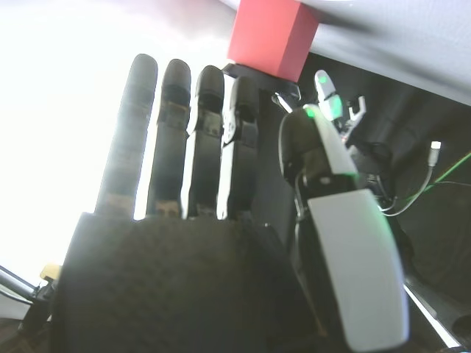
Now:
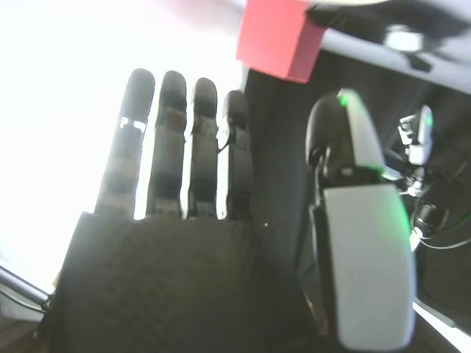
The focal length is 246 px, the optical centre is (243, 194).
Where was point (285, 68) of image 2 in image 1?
[275, 67]
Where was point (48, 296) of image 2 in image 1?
[33, 288]
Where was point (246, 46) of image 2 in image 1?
[238, 45]
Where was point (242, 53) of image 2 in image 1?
[233, 51]
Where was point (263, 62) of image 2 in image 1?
[253, 60]
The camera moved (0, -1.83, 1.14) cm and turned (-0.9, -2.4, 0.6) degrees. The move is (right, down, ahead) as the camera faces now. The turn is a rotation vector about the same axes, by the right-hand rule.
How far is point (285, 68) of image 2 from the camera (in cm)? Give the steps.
Same point in image 1: (275, 67)
Lens distortion: small
Corrected for the turn = (275, 67) rotated by (0.9, 2.4, -0.6) degrees = (284, 61)
Parallax in y = 61 - 68 = -7 px, too small to triangulate
Estimated depth ~ 37.2 cm
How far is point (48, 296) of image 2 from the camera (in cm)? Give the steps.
Same point in image 1: (33, 288)
Lens distortion: too large to triangulate
Estimated depth ~ 42.1 cm
